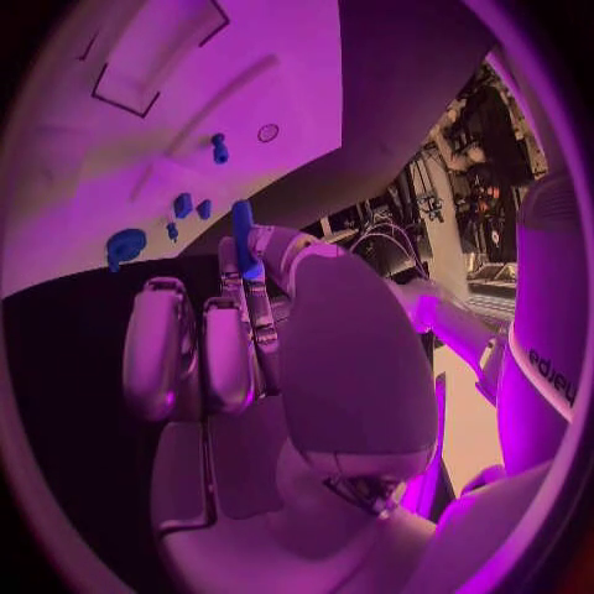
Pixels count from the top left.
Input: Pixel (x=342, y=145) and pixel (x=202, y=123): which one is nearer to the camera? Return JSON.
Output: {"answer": "pixel (x=202, y=123)"}
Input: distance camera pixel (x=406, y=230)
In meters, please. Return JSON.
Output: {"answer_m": 0.505}
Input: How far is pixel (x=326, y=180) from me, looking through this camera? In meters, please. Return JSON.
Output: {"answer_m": 0.313}
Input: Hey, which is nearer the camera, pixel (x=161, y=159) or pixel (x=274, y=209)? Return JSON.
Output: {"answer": "pixel (x=161, y=159)"}
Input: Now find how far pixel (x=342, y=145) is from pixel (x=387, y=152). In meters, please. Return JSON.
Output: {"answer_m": 0.136}
